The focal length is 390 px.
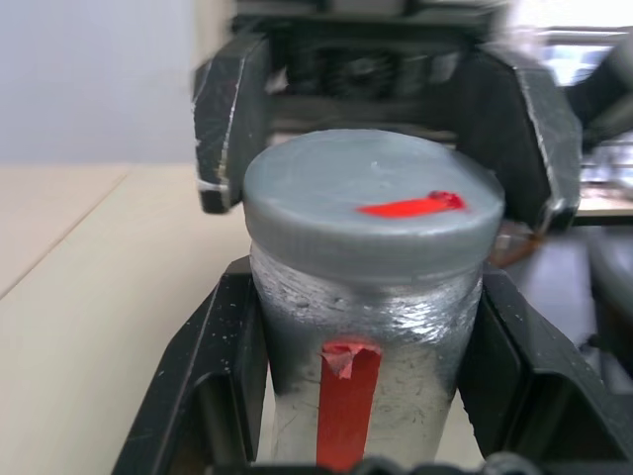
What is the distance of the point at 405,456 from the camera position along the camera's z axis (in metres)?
0.08

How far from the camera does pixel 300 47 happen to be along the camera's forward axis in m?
0.10

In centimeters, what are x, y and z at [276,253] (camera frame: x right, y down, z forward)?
(-0.6, 0.2, 6.1)

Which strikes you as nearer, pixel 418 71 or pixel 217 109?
pixel 217 109

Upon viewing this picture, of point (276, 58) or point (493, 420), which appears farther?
point (276, 58)

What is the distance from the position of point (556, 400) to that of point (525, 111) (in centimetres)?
4.6

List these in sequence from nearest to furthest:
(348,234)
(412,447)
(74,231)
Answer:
(348,234) < (412,447) < (74,231)

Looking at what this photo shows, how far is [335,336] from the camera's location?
6.3 centimetres

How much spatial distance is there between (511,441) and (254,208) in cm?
5.8

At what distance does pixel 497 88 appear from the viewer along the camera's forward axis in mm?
73

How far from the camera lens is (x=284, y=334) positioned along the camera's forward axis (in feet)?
0.23

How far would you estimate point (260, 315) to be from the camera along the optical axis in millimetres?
76

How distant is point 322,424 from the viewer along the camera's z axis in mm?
74

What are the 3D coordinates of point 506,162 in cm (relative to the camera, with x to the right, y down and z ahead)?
(3.4, -1.4, 6.9)

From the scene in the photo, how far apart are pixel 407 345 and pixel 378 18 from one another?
0.259 ft

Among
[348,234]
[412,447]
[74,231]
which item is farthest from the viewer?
[74,231]

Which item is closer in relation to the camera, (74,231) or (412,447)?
(412,447)

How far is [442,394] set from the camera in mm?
73

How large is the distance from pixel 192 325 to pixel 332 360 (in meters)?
0.03

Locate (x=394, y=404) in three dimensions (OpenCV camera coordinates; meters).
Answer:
(0.014, 0.030, 0.070)

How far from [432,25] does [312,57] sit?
0.102 feet

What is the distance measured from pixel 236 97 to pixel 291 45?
4.3 centimetres

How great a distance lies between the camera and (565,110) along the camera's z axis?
0.210 ft
